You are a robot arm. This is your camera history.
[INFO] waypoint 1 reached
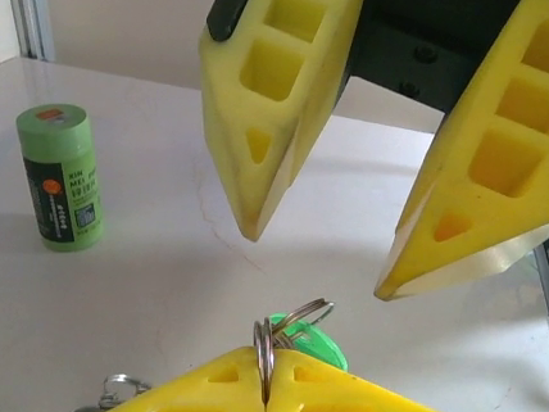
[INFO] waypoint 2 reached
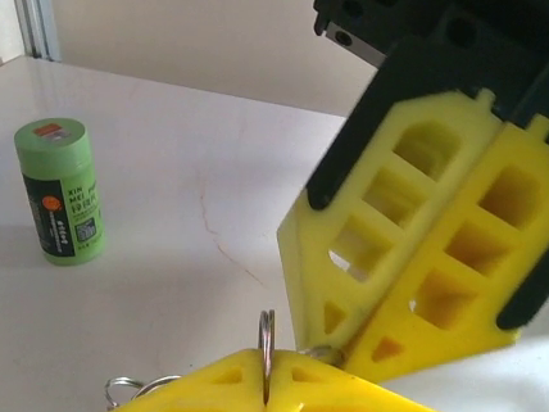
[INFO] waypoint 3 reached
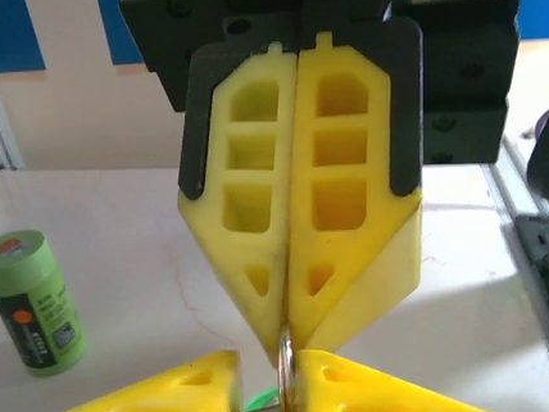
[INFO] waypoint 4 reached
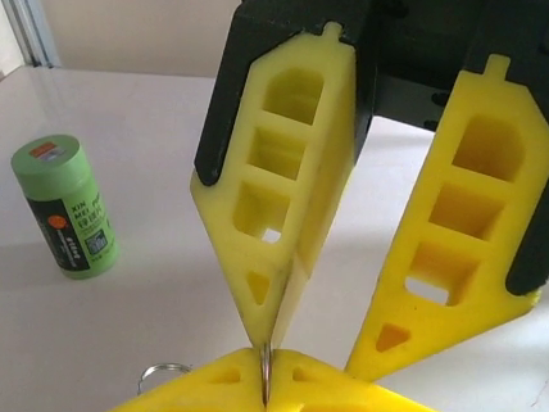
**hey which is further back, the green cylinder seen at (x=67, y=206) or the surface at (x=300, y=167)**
green cylinder seen at (x=67, y=206)

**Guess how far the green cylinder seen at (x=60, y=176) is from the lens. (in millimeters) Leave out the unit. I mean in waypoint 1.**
358

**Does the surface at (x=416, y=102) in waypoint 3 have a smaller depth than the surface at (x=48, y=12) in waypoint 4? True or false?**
true

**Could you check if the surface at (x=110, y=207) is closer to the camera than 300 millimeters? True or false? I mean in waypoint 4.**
false

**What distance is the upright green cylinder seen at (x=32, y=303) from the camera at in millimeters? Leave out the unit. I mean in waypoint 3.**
357

